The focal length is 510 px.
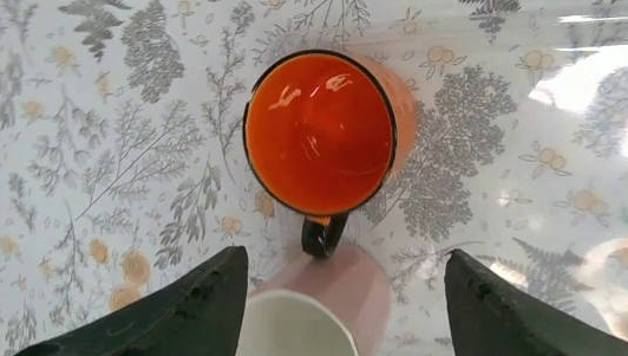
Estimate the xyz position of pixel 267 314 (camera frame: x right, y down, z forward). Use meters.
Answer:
(-0.024, 0.073, 0.274)

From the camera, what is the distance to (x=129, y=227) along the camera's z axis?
0.441 meters

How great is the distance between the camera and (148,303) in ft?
0.333

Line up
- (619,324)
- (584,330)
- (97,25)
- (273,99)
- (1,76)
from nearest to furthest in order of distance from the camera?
(584,330)
(273,99)
(619,324)
(97,25)
(1,76)

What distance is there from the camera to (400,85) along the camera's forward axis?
311 mm

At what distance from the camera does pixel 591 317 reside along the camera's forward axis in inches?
12.67

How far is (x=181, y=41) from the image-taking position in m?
0.388

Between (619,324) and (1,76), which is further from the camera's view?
(1,76)

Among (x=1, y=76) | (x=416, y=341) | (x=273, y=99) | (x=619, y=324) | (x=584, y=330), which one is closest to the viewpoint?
(x=584, y=330)

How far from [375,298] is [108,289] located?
0.886 feet

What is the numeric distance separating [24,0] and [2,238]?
21.9cm

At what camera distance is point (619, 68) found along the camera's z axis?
11.39 inches

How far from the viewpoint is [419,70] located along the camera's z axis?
1.085 ft

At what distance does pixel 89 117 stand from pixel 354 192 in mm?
255

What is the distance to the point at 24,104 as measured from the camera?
45.3 cm

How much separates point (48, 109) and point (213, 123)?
0.516ft

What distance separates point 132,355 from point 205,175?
33.5 cm

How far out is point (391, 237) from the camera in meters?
0.360

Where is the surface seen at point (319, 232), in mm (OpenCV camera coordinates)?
(4, 32, 295)

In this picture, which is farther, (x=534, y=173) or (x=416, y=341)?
(x=416, y=341)

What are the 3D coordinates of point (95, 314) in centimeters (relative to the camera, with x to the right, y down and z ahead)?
(-20.0, 12.5, 47.5)

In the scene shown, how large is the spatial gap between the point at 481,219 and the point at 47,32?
37.1cm

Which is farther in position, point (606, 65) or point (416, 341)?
point (416, 341)
